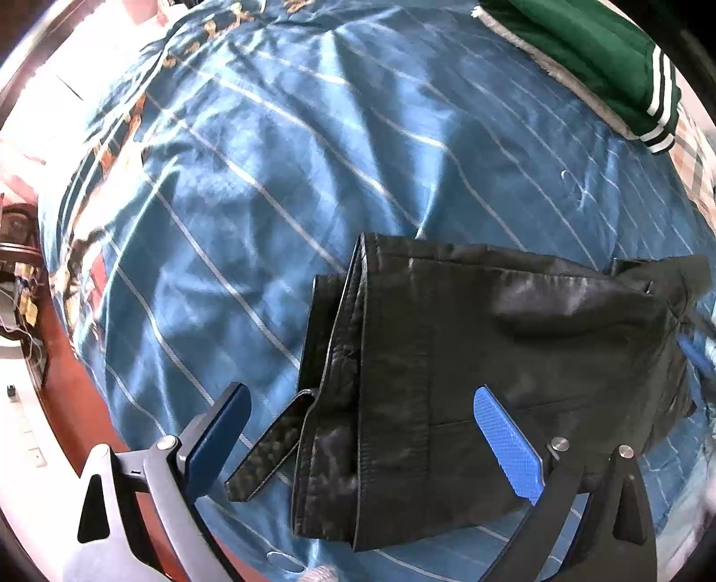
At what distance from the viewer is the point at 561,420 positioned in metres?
0.15

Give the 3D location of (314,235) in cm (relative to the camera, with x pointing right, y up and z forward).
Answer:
(-3.0, 4.9, 18.3)

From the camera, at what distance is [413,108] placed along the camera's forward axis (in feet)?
0.64

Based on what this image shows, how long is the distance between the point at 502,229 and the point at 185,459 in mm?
232

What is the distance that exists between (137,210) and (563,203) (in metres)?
0.40

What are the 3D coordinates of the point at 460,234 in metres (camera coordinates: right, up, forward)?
(0.074, 0.053, 0.187)

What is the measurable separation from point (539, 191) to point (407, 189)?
0.423 feet

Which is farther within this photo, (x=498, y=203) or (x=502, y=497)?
(x=498, y=203)

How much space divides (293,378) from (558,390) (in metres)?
0.19

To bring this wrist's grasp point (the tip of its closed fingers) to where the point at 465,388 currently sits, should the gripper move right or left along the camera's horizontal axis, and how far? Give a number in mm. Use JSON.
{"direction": "right", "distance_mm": 62}

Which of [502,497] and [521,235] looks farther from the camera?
[521,235]

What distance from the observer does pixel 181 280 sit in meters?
0.18

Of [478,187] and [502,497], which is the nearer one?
[502,497]

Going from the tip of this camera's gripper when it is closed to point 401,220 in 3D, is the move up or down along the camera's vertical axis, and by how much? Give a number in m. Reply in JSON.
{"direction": "up", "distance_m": 0.096}

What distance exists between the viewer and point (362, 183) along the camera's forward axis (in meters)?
0.19

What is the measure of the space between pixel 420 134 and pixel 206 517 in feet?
1.25

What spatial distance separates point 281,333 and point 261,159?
0.449 feet

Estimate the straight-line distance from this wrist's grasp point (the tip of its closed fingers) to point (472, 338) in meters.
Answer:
0.07

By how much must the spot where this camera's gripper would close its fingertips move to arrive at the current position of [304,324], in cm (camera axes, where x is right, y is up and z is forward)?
(-3.5, 2.3, 4.6)

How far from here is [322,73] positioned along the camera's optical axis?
0.637 ft

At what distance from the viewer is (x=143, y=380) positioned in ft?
0.56

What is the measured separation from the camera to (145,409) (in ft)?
0.56

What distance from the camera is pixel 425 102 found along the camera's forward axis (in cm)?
19.5

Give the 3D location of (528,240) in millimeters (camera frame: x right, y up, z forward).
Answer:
(138, 54, 190)

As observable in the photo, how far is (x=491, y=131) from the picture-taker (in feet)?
0.65
